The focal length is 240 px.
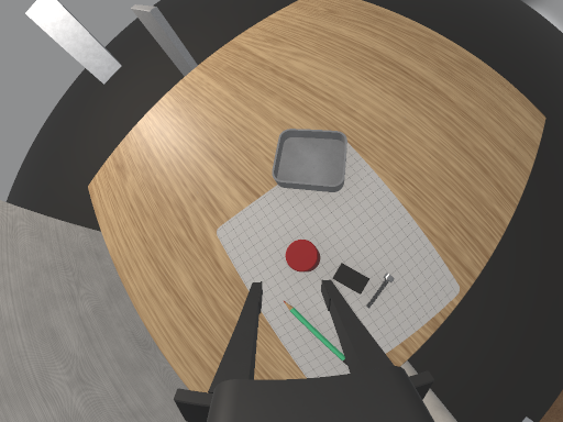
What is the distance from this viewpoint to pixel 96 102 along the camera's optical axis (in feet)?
5.903

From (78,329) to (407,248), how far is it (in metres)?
0.670

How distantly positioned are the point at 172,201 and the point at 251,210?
0.555ft

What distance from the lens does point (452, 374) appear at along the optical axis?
65.7 cm

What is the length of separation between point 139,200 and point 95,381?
408mm

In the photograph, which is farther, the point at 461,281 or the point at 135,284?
the point at 135,284

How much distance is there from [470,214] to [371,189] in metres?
0.177

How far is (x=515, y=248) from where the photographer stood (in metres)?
0.714

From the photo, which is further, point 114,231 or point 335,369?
point 114,231

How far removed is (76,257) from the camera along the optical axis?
48.7cm

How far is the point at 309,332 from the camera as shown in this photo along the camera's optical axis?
31.3 cm

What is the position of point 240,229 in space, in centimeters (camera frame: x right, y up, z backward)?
(-6.7, -2.9, -37.8)

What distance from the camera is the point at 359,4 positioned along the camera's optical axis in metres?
0.481

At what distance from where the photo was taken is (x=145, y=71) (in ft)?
5.433

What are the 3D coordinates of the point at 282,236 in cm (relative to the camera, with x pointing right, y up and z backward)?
(0.1, -3.9, -35.9)

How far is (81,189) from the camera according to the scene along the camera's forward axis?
1452 mm

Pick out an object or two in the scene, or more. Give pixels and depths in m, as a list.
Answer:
- cylinder (302, 256): 0.293 m
- tray (310, 159): 0.378 m
- bolt (381, 289): 0.297 m
- pencil (316, 333): 0.303 m
- block (351, 278): 0.308 m

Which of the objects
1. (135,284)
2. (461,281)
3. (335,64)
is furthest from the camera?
(335,64)
